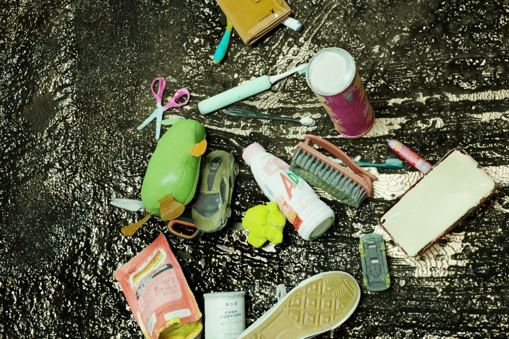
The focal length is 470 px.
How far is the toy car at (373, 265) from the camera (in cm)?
75.5
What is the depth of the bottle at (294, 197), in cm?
81.0
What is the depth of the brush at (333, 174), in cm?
77.9
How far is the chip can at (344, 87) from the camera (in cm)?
72.7
